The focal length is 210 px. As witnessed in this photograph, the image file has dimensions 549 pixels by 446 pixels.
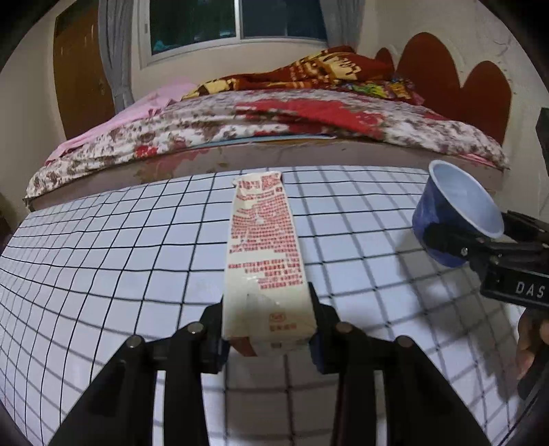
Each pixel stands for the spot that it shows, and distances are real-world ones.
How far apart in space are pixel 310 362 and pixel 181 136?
0.431m

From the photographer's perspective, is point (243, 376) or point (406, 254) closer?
point (243, 376)

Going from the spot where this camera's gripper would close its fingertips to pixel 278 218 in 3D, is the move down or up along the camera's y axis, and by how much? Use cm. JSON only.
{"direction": "up", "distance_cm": 4.3}

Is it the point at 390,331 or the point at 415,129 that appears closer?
the point at 390,331

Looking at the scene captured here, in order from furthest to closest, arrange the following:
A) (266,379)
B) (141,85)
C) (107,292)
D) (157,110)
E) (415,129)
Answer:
1. (141,85)
2. (157,110)
3. (415,129)
4. (107,292)
5. (266,379)

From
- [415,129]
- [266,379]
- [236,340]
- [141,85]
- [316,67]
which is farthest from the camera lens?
[141,85]

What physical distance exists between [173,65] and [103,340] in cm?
197.8

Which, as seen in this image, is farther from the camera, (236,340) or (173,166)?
(173,166)

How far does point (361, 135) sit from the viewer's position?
38.4 centimetres

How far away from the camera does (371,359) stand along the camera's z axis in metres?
0.055

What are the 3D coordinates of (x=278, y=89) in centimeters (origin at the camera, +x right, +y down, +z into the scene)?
(4.2, -67.0, 81.2)

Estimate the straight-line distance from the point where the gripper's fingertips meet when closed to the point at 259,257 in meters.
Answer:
0.042

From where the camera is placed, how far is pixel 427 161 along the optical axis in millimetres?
415

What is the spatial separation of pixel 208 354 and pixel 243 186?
0.341 ft

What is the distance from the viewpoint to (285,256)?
0.096 metres

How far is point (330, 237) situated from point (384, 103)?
0.896 m

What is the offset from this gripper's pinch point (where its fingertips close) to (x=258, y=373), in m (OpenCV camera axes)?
(-0.007, 0.069, 0.001)

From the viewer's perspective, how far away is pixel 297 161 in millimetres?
407

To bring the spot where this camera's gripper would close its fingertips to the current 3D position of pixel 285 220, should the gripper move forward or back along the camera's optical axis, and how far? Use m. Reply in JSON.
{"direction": "back", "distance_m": 0.019}

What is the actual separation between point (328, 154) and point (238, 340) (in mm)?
410

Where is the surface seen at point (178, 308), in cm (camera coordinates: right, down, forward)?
(-8.3, 6.9, 17.3)

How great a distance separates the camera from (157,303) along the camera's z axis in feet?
0.580

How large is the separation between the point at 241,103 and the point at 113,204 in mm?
400

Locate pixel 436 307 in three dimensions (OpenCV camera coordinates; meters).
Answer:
(0.167, 0.073, 0.150)

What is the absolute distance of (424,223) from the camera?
0.121 metres

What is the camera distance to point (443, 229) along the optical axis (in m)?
0.101

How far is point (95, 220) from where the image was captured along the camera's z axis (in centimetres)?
27.7
